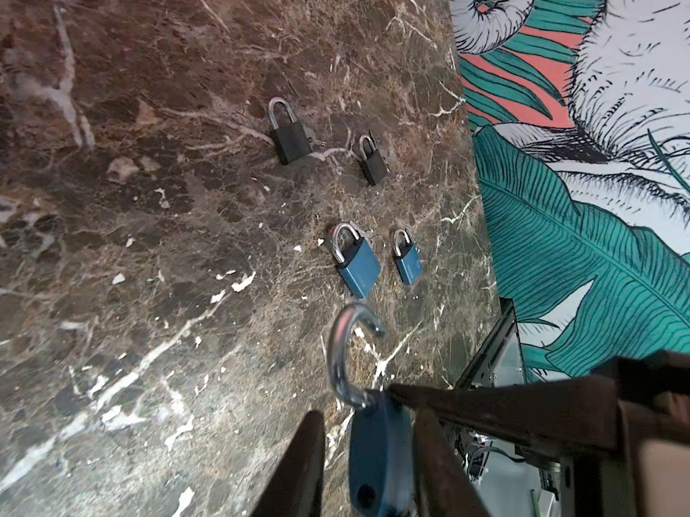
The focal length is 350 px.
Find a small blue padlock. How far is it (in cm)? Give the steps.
Pixel: (359, 266)
Opposite edges: (337, 268), (372, 248)
Span in pixels = √((372 − 337)² + (268 − 248)²) = 40 px
Real span ≈ 4.1 cm
Depth = focal length × real span / span in pixels = 350 × 4.1 / 40 = 35.9 cm
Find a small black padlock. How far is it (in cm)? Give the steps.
Pixel: (290, 137)
Opposite edges: (273, 97), (298, 158)
Span in pixels = √((298 − 273)² + (158 − 97)²) = 66 px
Real span ≈ 5.3 cm
Depth = focal length × real span / span in pixels = 350 × 5.3 / 66 = 28.1 cm
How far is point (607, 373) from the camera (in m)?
0.134
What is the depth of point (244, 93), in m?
0.273
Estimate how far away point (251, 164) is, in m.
0.272
